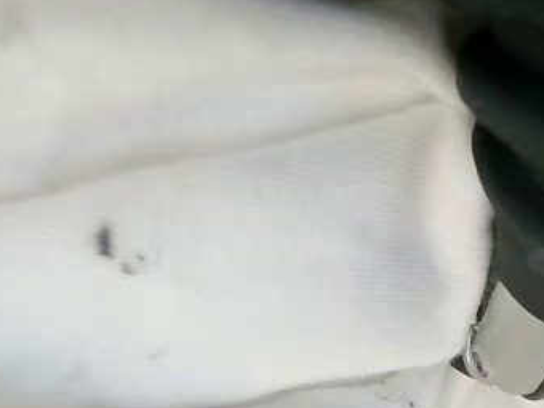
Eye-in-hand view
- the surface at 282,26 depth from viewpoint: 0.08 m
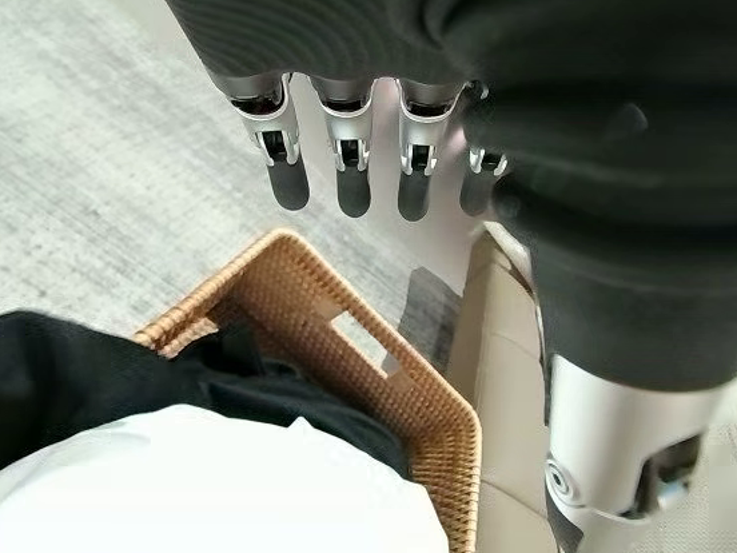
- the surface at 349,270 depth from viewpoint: 0.81 m
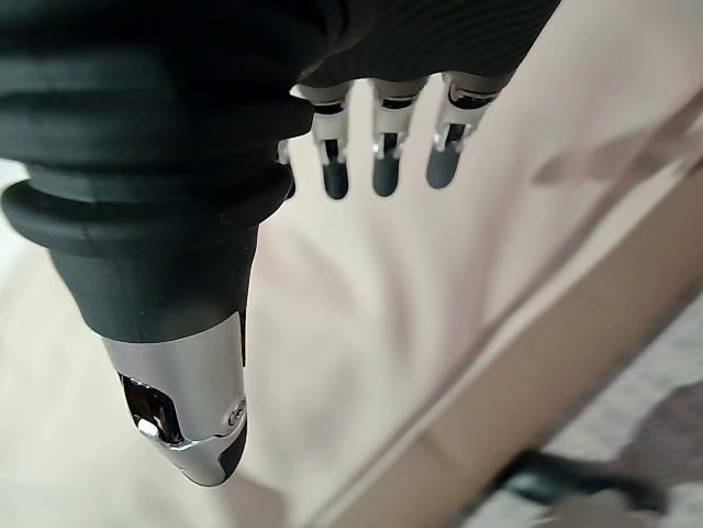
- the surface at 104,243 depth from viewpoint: 0.04 m
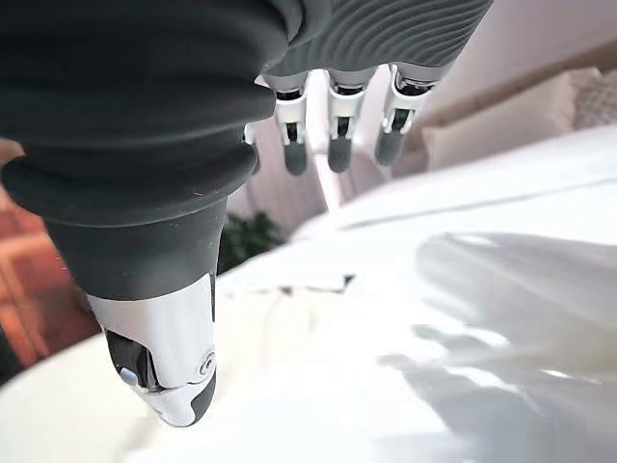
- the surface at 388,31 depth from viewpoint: 0.08 m
